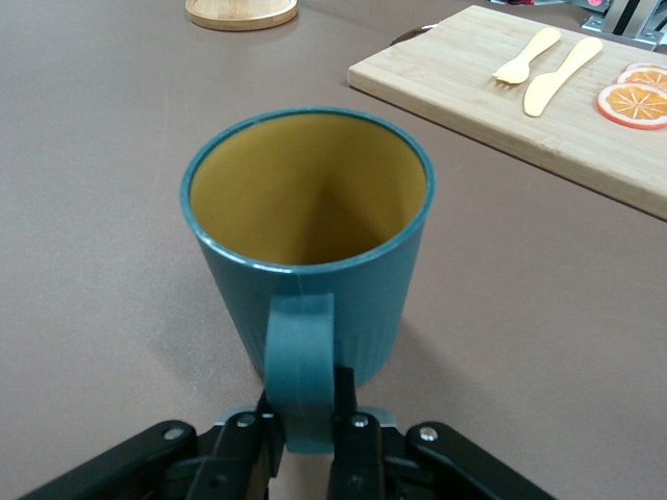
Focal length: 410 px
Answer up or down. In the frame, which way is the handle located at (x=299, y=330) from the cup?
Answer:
Down.
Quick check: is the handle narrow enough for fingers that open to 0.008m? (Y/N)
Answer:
N.
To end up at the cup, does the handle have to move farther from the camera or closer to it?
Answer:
Farther.
